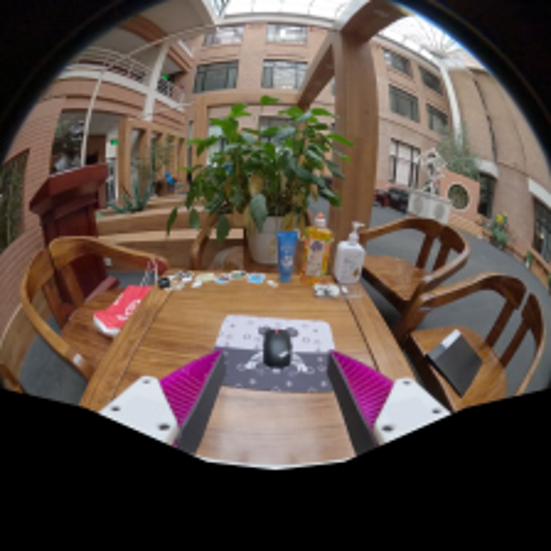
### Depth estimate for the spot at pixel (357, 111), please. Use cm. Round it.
Approximately 124 centimetres

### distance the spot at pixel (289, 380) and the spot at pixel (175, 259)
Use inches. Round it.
Approximately 65 inches

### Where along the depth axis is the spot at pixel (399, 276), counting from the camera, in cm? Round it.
Approximately 112 centimetres

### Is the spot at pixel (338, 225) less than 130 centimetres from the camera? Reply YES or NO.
NO

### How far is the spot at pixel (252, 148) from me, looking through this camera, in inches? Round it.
Approximately 35 inches

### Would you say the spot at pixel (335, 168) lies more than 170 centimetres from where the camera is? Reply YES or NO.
NO

